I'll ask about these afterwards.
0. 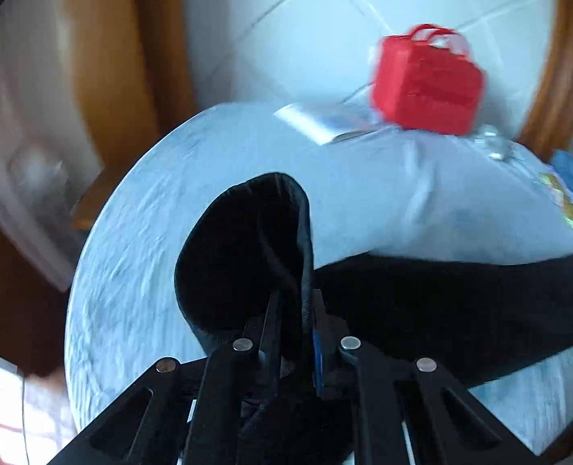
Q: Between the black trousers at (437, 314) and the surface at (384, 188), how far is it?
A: Approximately 24.5 cm.
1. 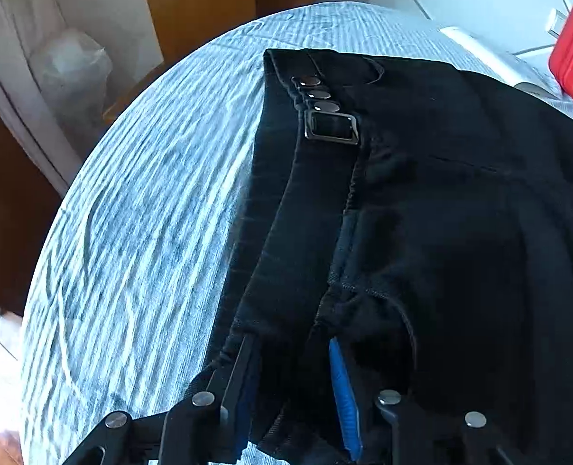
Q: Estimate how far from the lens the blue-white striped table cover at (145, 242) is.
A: Approximately 16.1 cm.
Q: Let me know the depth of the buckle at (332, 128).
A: Approximately 18.0 cm.
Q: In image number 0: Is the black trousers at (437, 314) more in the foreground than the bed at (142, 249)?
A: Yep.
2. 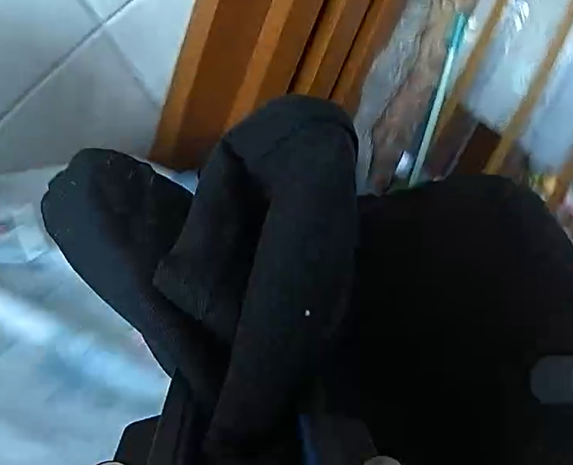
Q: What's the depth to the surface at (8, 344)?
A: Approximately 37.6 cm.
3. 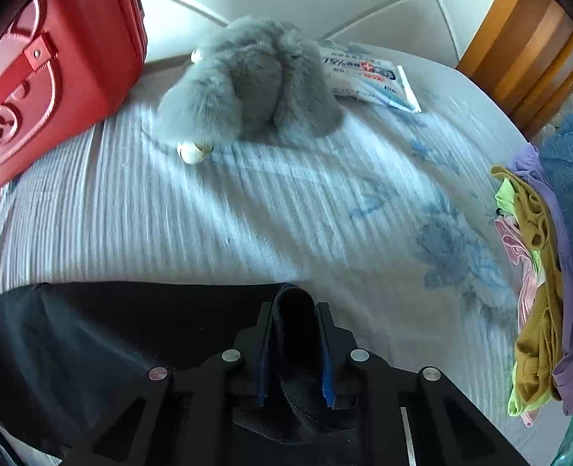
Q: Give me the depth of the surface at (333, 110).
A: Approximately 18.7 cm.
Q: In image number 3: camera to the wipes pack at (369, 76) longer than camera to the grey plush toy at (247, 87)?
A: Yep.
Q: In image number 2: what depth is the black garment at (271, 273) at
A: Approximately 10.2 cm.
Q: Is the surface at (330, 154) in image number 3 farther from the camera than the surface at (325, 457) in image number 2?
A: Yep.
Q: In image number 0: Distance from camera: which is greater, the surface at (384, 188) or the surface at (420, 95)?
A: The surface at (420, 95).
